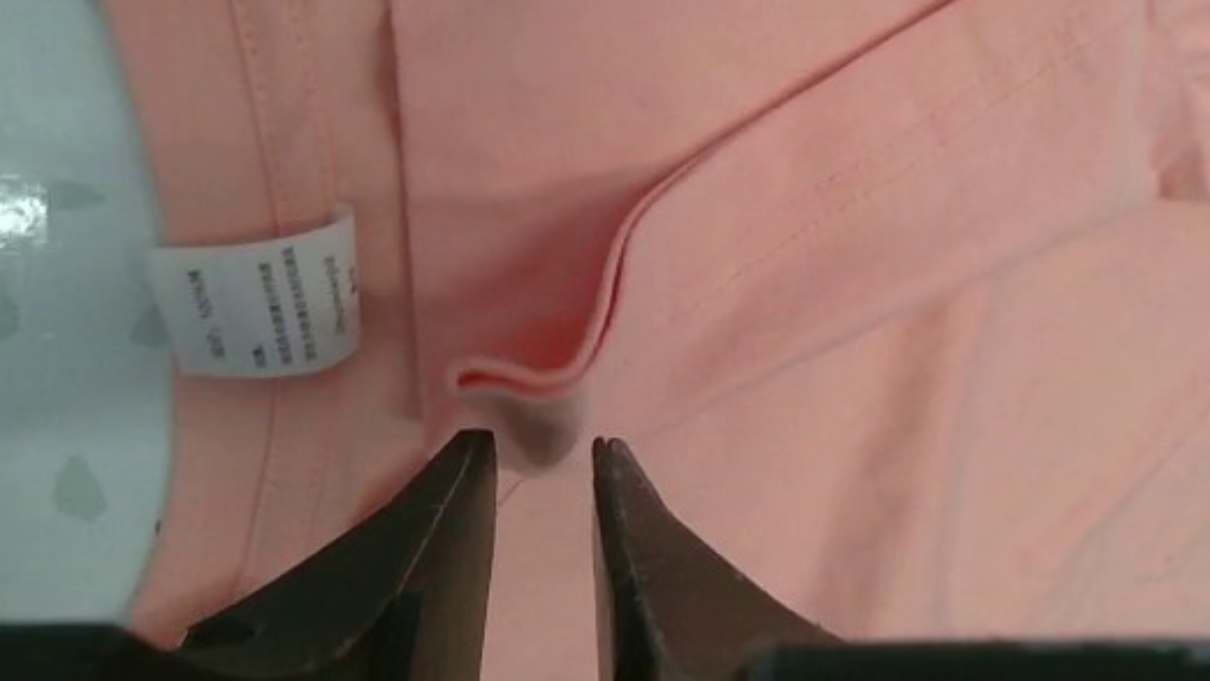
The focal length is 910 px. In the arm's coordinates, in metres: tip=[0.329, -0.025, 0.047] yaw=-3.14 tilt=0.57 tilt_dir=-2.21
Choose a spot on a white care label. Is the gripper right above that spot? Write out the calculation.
White care label: at (256, 311)
Going straight down, the gripper lands at: (498, 380)
Error right in the image ≈ -0.040 m
Error up in the image ≈ 0.017 m
Image right, in the arm's axes = (cos(yaw), sin(yaw)) = (cos(-3.14), sin(-3.14)) = (-1.000, -0.002)
Image up, in the arm's axes = (-sin(yaw), cos(yaw)) = (0.002, -1.000)
Move = error right × image right + error up × image up = -0.040 × (-1.000, -0.002) + 0.017 × (0.002, -1.000) = (0.040, -0.017) m
Goal = tip + move = (0.329, -0.025) + (0.040, -0.017) = (0.369, -0.042) m
Length of the move = √(0.040² + (-0.017)²) = 0.043 m
Lined up (within 0.02 m)? 0.043 ≥ 0.02, so no
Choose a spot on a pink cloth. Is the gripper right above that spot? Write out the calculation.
Pink cloth: at (842, 133)
Going straight down, the gripper lands at: (498, 380)
Error right in the image ≈ 0.073 m
Error up in the image ≈ 0.042 m
Image right, in the arm's axes = (cos(yaw), sin(yaw)) = (cos(-3.14), sin(-3.14)) = (-1.000, -0.002)
Image up, in the arm's axes = (-sin(yaw), cos(yaw)) = (0.002, -1.000)
Move = error right × image right + error up × image up = 0.073 × (-1.000, -0.002) + 0.042 × (0.002, -1.000) = (-0.073, -0.042) m
Goal = tip + move = (0.329, -0.025) + (-0.073, -0.042) = (0.256, -0.067) m
Length of the move = √((-0.073)² + (-0.042)²) = 0.084 m
Lined up (within 0.02 m)? 0.084 ≥ 0.02, so no
